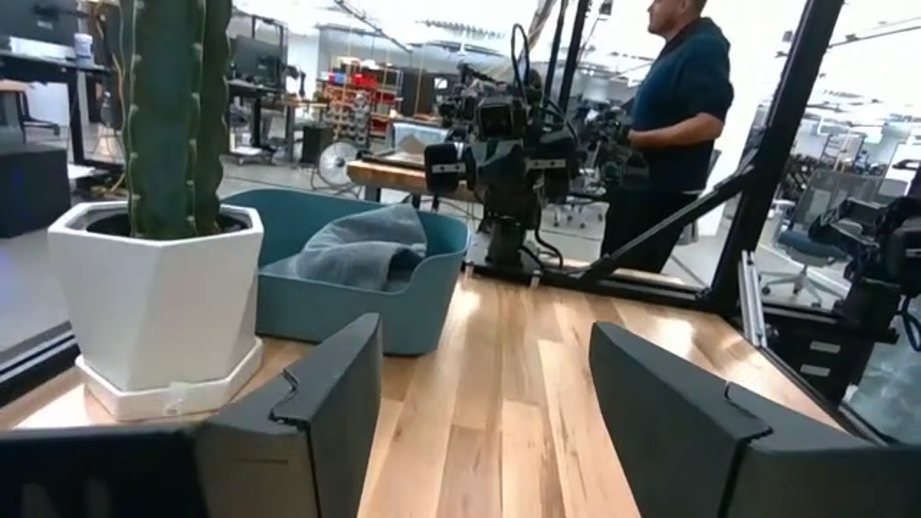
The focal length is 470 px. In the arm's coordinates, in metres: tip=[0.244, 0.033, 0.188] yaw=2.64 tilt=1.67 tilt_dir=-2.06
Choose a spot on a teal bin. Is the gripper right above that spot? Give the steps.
Teal bin: pixel (308, 308)
Going straight down, the gripper lands: below the image
Gap right in the image ≈ -0.144 m
Gap up in the image ≈ 0.319 m
Image right, in the arm's axes = (cos(yaw), sin(yaw)) = (cos(2.64), sin(2.64)) = (-0.877, 0.481)
Image up, in the arm's axes = (-sin(yaw), cos(yaw)) = (-0.481, -0.877)
Move = gap right × image right + gap up × image up = -0.144 × (-0.877, 0.481) + 0.319 × (-0.481, -0.877) = (-0.027, -0.349) m
New position = tip + move = (0.244, 0.033) + (-0.027, -0.349) = (0.217, -0.316) m
Length of the move = √((-0.027)² + (-0.349)²) = 0.350 m
Lined up (within 0.02 m)? 0.350 ≥ 0.02, so no
